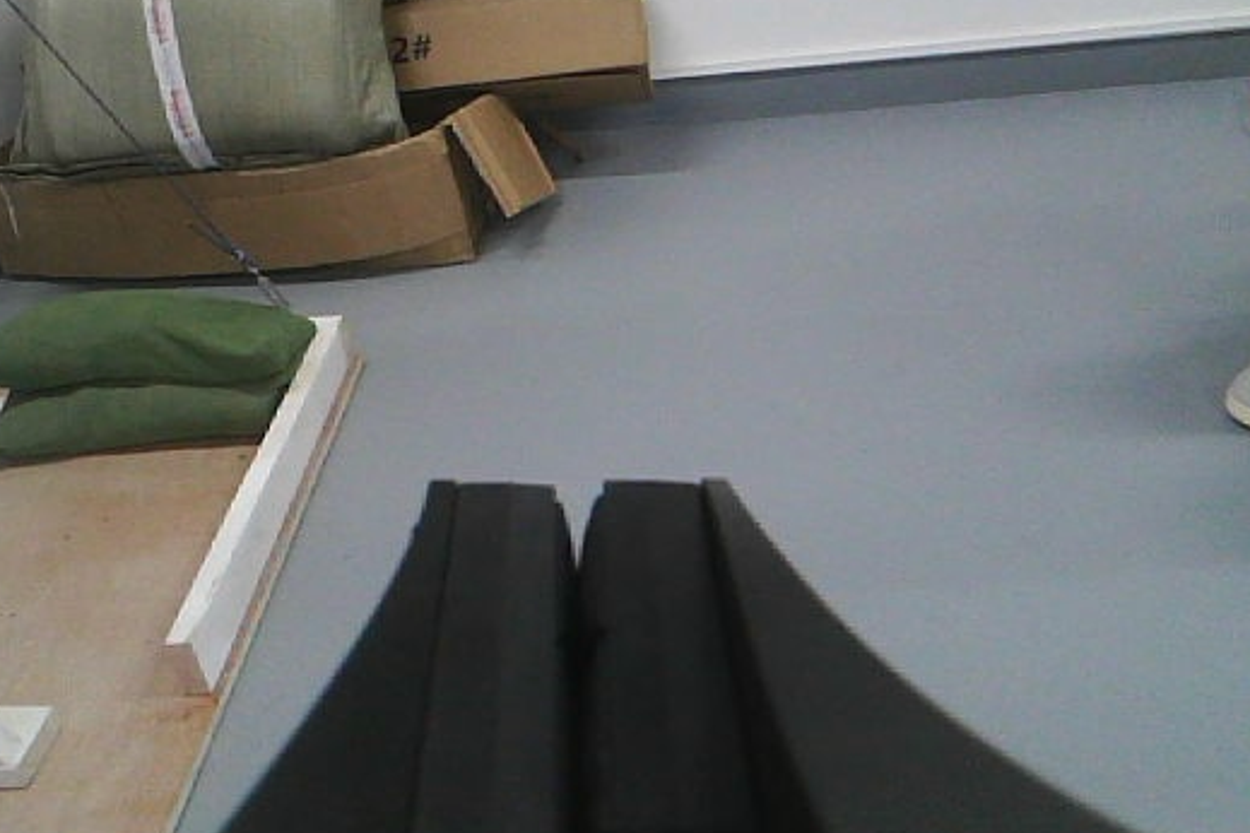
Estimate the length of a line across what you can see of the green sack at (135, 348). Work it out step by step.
Actual size ≈ 13.3 cm
Endpoints: (134, 289), (137, 381)
Size in pixels = sqrt((137 - 134)^2 + (381 - 289)^2) = 92 px
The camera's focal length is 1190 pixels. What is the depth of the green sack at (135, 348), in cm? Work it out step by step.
Depth = focal length * actual size / size in pixels = 1190 * 13.3 / 92 = 172.0 cm
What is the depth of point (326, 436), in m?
1.679
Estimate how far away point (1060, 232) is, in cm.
195.7
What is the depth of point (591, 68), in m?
2.168
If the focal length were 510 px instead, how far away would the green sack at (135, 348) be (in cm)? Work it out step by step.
Depth = focal length * actual size / size in pixels = 510 * 13.3 / 92 = 73.7 cm
